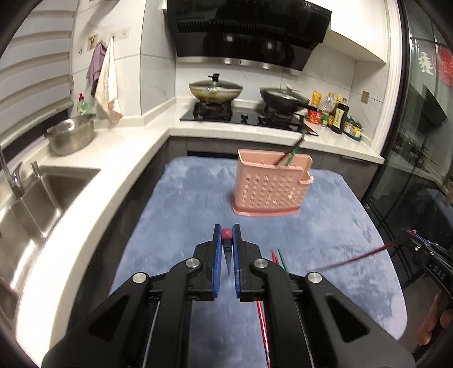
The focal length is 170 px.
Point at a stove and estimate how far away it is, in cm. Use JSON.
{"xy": [203, 111], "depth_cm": 93.6}
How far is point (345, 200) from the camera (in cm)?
50.6
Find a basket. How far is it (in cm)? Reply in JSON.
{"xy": [266, 189], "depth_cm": 38.4}
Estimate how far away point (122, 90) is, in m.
0.623
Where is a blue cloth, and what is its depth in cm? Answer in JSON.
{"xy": [332, 229], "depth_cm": 40.2}
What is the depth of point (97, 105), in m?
0.644
